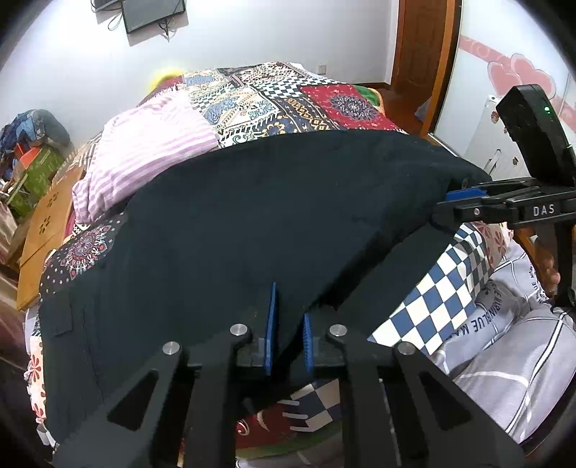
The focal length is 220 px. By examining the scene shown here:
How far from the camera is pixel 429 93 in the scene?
1.401 m

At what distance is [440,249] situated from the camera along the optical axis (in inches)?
5.57

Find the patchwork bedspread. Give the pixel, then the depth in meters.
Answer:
(288, 94), 0.430 meters

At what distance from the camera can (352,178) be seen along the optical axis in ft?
0.607

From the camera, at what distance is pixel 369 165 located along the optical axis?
0.655 ft

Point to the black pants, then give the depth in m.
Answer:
[251, 216], 0.166 m

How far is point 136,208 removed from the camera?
7.17 inches

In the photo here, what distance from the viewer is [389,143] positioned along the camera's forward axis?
0.790ft

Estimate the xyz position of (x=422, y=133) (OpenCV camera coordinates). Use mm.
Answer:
(941, -697, 1232)

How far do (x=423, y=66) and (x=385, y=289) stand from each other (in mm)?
2252

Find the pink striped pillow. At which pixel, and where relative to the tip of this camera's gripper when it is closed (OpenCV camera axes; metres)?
(143, 151), offset (-0.234, -0.166, 0.154)

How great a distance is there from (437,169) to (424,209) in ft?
0.228

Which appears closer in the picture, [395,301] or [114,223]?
[395,301]

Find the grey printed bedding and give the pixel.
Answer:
[504, 324]

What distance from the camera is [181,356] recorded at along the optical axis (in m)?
0.060

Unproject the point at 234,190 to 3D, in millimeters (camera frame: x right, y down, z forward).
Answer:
(-46, -36, 183)

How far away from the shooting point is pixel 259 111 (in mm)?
375

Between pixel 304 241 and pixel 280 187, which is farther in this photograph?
pixel 280 187

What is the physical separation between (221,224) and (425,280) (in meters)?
0.155

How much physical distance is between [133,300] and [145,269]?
29 millimetres

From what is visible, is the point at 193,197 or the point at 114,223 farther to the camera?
the point at 114,223
